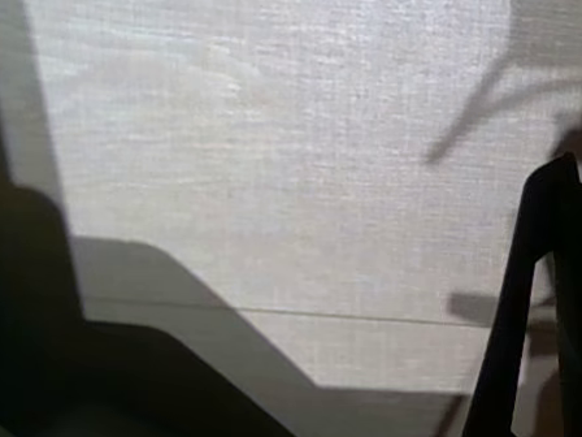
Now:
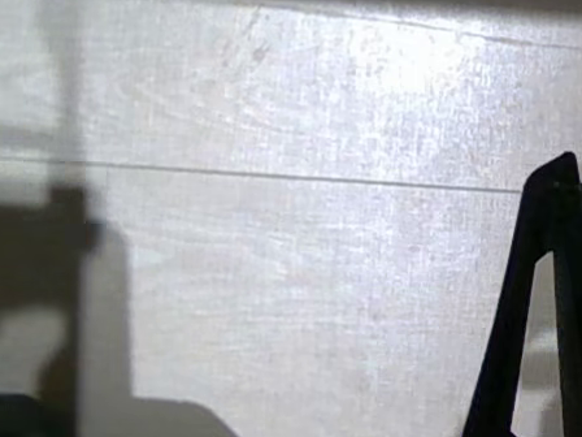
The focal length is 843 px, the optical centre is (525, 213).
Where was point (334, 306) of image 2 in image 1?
[303, 131]
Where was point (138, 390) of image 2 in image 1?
[75, 229]
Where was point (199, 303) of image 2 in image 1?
[132, 126]
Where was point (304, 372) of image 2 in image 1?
[273, 210]
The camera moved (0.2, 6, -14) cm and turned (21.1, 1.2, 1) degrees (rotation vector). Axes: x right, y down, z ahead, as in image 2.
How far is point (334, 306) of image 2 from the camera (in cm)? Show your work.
In image 1: (303, 131)
Lens distortion: small
Corrected for the turn = (303, 131) rotated by (-21.1, -1.2, -1) degrees = (277, 452)
Parallax in y = 452 − 306 = 146 px
Pixels from centre = 452 − 213 = 239 px
Depth = (focal length × move down − pixels from centre × move ahead) / parallax = (843 × 6 − 239 × (-14)) / 146 = (5058 − (-3346)) / 146 = 8404 / 146 = 57.6 cm
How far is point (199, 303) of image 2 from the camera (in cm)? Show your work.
In image 1: (132, 126)
Lens distortion: small
Corrected for the turn = (132, 126) rotated by (-21.1, -1.2, -1) degrees = (98, 450)
Parallax in y = 450 − 303 = 147 px
Pixels from centre = 450 − 213 = 237 px
Depth = (focal length × move down − pixels from centre × move ahead) / parallax = (843 × 6 − 237 × (-14)) / 147 = (5058 − (-3318)) / 147 = 8376 / 147 = 57.0 cm
